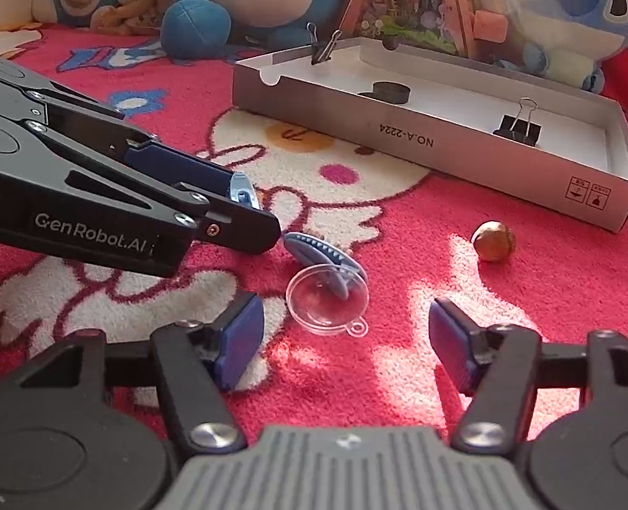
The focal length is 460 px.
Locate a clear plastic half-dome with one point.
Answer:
(327,296)

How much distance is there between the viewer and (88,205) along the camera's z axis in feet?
0.358

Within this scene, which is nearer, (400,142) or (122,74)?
(400,142)

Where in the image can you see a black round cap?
(392,90)

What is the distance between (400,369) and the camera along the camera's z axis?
16.1 cm

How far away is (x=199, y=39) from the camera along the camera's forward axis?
1.457 feet

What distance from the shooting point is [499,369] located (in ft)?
0.251

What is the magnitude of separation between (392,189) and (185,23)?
1.063 feet

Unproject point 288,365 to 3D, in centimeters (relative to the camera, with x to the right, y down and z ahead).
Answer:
(-0.9, 3.9, 15.9)

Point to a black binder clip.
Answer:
(519, 128)

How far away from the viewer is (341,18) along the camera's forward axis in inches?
20.42

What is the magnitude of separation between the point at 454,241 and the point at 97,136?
17.7 centimetres

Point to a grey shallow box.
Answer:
[418, 144]

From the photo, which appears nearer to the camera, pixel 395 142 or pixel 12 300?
pixel 12 300

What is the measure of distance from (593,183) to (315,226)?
0.163m

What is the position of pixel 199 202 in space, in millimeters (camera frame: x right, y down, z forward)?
(-39, -17, 154)

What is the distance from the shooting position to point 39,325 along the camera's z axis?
0.521 ft

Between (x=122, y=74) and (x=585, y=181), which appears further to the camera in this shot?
(x=122, y=74)

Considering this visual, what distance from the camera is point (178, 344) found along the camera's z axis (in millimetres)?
88

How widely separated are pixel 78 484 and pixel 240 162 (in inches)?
9.57

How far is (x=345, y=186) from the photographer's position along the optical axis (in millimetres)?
260

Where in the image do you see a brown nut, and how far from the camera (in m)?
(494, 241), 0.208 m
